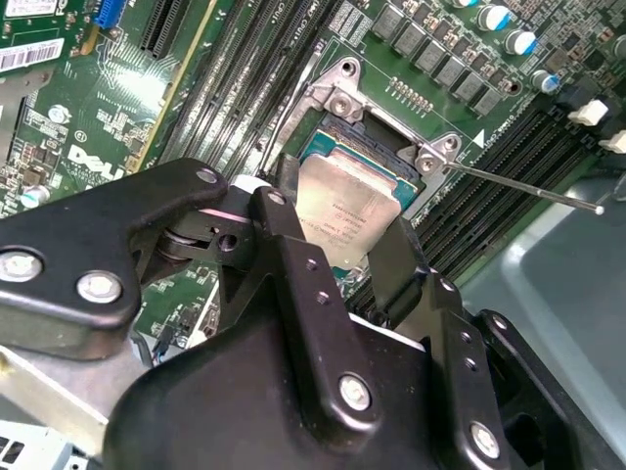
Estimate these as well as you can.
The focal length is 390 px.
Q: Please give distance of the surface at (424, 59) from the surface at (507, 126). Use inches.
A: about 2 inches
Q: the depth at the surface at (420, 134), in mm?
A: about 169 millimetres
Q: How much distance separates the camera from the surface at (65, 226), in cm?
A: about 7 centimetres
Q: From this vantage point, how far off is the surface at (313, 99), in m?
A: about 0.16 metres
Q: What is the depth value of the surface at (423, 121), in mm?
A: about 166 millimetres
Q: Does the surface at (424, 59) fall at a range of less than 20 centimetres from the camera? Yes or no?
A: yes
